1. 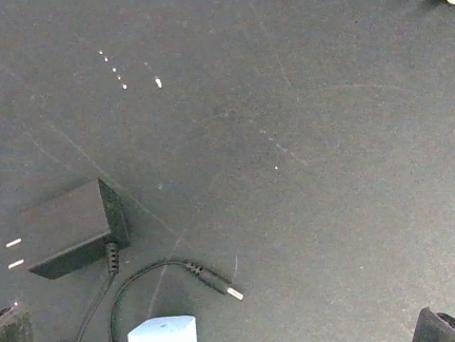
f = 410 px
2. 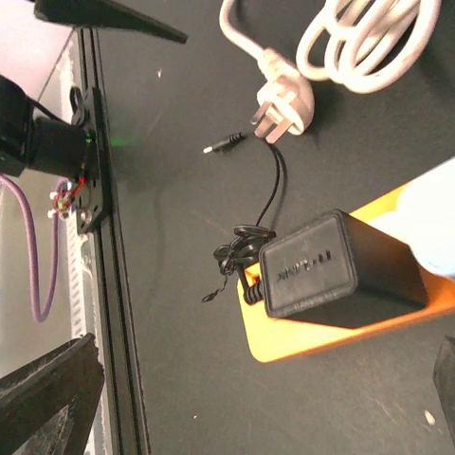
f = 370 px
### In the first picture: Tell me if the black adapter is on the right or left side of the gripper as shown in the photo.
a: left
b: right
a

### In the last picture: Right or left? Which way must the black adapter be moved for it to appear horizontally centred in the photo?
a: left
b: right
a

